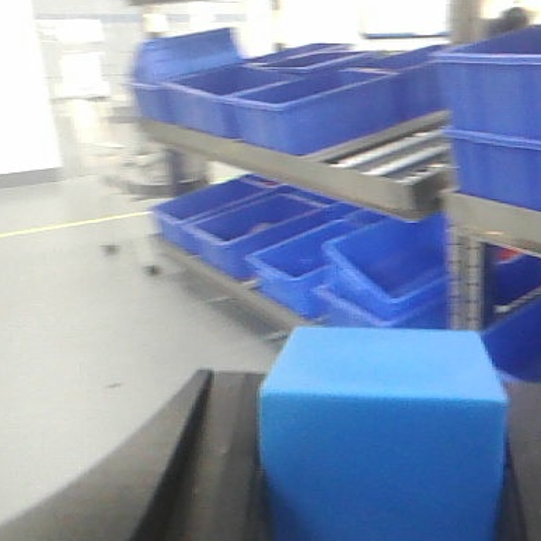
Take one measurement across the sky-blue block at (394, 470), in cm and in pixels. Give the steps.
Real size ~ 3.1 cm
Endpoints: (264, 467), (502, 474)
Size in the image = sqrt((502 - 264)**2 + (474 - 467)**2) = 238 px
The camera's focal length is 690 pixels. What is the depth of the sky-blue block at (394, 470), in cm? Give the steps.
Distance = focal length * real size / size in the image = 690 * 3.1 / 238 = 9.0 cm
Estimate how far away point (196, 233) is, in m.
2.459
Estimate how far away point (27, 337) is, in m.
2.803
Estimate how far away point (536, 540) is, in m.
0.078
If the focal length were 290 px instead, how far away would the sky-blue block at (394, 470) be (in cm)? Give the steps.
Distance = focal length * real size / size in the image = 290 * 3.1 / 238 = 3.8 cm
